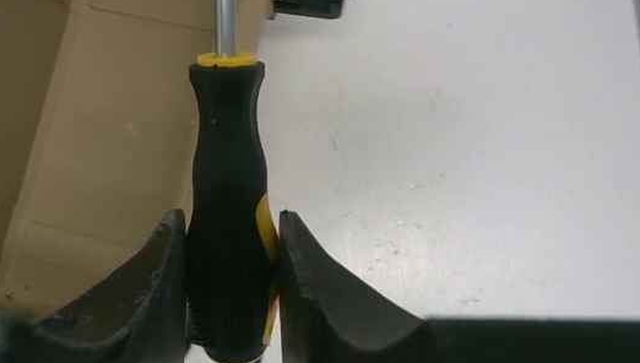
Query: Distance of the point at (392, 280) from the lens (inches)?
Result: Around 20.2in
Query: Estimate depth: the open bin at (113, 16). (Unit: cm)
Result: Around 51.2cm
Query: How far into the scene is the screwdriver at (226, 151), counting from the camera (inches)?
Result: Around 5.0in
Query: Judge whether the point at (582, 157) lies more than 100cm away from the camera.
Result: Nope
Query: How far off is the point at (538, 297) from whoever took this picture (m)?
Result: Around 0.517m
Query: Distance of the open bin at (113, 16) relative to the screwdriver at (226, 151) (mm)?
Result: Around 458mm
